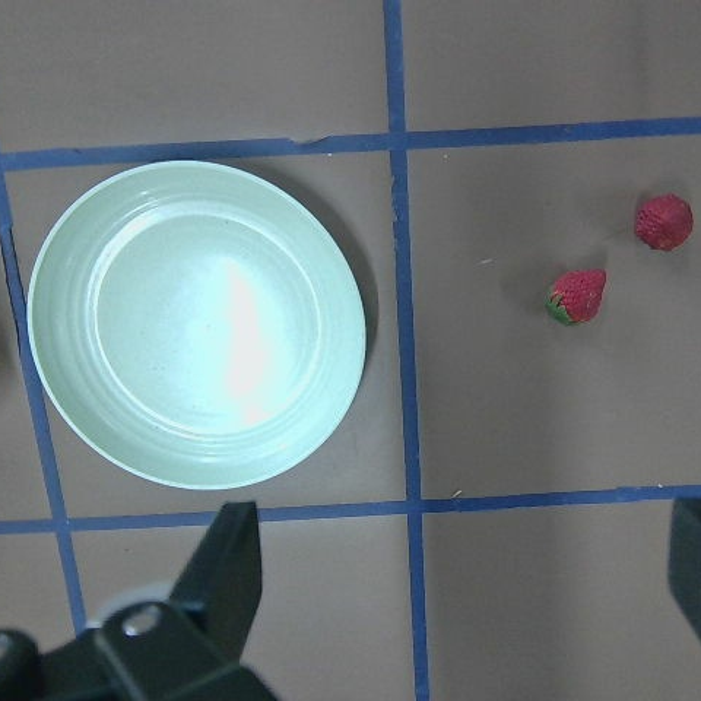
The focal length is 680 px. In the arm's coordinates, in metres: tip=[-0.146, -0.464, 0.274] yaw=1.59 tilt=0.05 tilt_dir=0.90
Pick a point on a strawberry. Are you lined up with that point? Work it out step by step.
Strawberry: pixel (573, 303)
Spot straight below the gripper: (426, 306)
Gap right in the picture ~ 0.086 m
Gap up in the picture ~ 0.005 m
Picture right, in the arm's axes = (cos(yaw), sin(yaw)) = (cos(1.59), sin(1.59)) = (-0.019, 1.000)
Picture up, in the arm's axes = (-sin(yaw), cos(yaw)) = (-1.000, -0.019)
Move = gap right * picture right + gap up * picture up = 0.086 * (-0.019, 1.000) + 0.005 * (-1.000, -0.019) = (-0.007, 0.086) m
New position = tip + move = (-0.146, -0.464) + (-0.007, 0.086) = (-0.153, -0.378) m
Distance to move = sqrt((-0.007)**2 + 0.086**2) = 0.086 m
Lined up (within 0.02 m)? 0.086 >= 0.02, so no
